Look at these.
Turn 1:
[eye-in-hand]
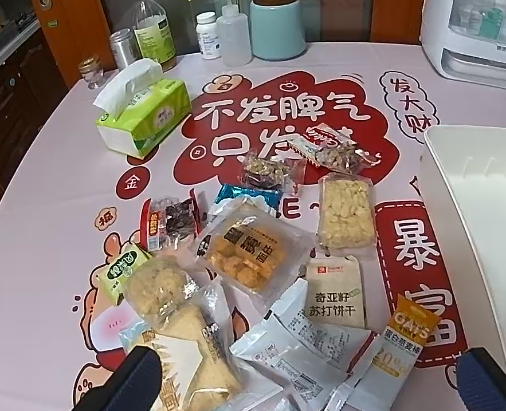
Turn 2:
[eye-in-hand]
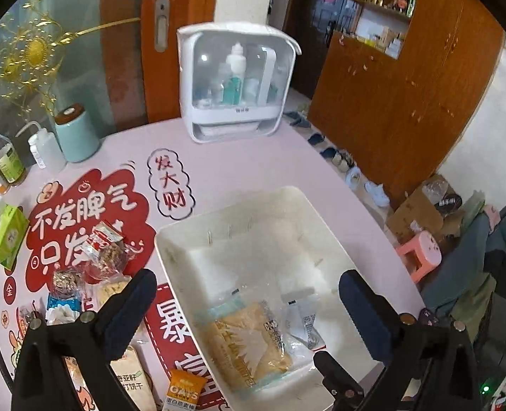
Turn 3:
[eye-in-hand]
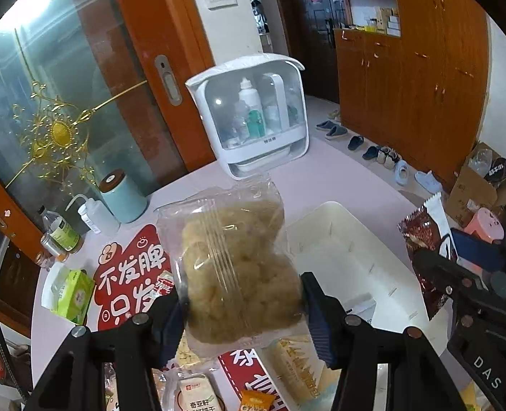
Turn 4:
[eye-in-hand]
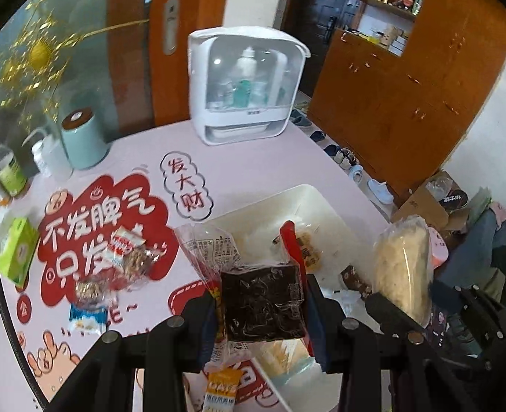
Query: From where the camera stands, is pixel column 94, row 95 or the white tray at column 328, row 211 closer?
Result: white tray at column 328, row 211
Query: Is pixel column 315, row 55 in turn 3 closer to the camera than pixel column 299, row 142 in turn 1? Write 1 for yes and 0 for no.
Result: 0
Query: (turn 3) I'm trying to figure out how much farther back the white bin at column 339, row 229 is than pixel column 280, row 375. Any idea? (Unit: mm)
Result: 147
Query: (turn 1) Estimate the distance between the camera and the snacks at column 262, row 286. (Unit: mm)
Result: 333
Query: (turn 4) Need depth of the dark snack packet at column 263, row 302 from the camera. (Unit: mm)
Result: 97
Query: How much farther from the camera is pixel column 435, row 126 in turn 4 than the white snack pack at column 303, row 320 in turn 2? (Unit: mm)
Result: 867
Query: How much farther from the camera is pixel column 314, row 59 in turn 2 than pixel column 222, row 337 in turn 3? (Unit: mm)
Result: 2165
